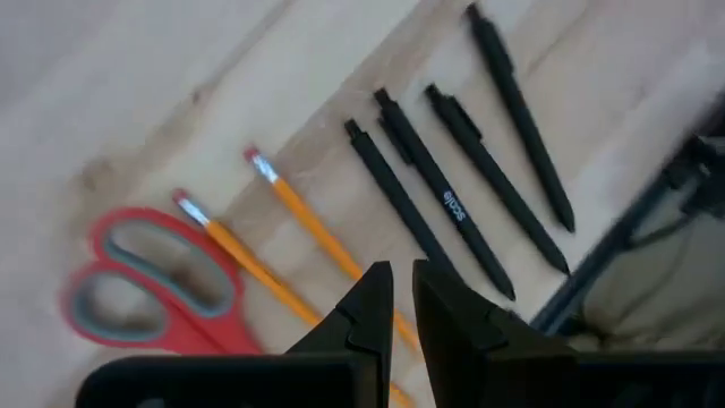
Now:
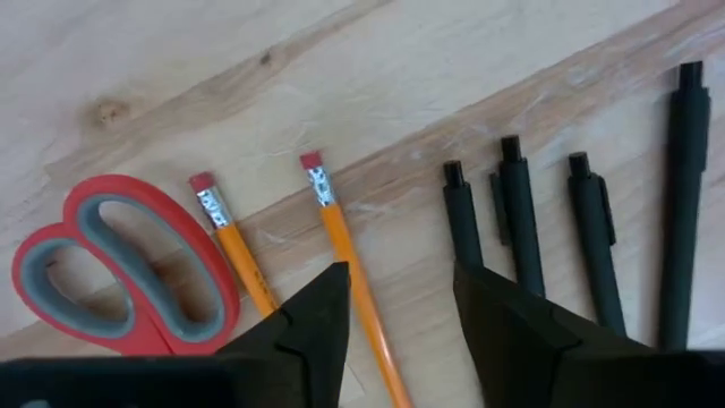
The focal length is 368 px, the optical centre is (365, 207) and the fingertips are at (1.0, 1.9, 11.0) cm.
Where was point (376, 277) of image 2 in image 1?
[331, 224]
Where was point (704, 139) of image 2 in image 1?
[502, 51]
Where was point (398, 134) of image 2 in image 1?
[305, 115]
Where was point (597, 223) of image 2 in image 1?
[464, 128]
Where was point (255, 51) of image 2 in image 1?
[183, 96]
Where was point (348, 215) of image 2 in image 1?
[293, 185]
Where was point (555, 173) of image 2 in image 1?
[422, 104]
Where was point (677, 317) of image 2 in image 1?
[548, 170]
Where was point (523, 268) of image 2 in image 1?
[430, 179]
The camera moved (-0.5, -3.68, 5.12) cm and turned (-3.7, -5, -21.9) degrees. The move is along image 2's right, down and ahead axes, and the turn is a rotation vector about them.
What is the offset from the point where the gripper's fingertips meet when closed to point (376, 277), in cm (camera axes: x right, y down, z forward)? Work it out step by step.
In image 1: (331, 224)
Lens distortion: small
Without the rotation = (331, 224) rotated by (3.7, 5, 21.9) degrees = (363, 193)
Disparity in y = 193 − 277 = -84 px
Pixels from centre = 193 − 207 = -14 px
Depth = (focal length × move down − pixels from centre × move ahead) ÷ disparity = (368 × (-3.68) − (-14) × 5.12) ÷ (-84) = (-1354.24 − (-71.68)) ÷ (-84) = -1282.56 ÷ (-84) = 15.3 cm
Right of the camera = (x − centre x) × depth ÷ focal length = (376 − 365) × 15.3 ÷ 368 = 0.5 cm
Down from the camera = (y − centre y) × depth ÷ focal length = (277 − 207) × 15.3 ÷ 368 = 2.9 cm
From the fingertips = (right, down, depth) − fingertips = (0.5, 2.9, 15.3) − (1.0, 1.9, 11.0) = (-0.5, 1.0, 4.3) cm
If I closed now, would that point be between the fingertips? no
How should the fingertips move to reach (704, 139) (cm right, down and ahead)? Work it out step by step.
In image 1: (502, 51)
Lens distortion: small
Without the rotation = (502, 51) rotated by (3.7, 5, 21.9) degrees = (601, 89)
Disparity in x = 601 − 704 = -103 px
Pixels from centre = 601 − 365 = 236 px
Depth = (focal length × move right − pixels from centre × move ahead) ÷ disparity = (368 × (-0.5) − 236 × 5.12) ÷ (-103) = (-184 − 1208.32) ÷ (-103) = -1392.32 ÷ (-103) = 13.5 cm
Right of the camera ≈ 12.6 cm
Down from the camera ≈ -2.5 cm
From the fingertips = (right, down, depth) − fingertips = (12.6, -2.5, 13.5) − (1.0, 1.9, 11.0) = (11.6, -4.4, 2.5) cm
If I closed now, would that point be between the fingertips? no
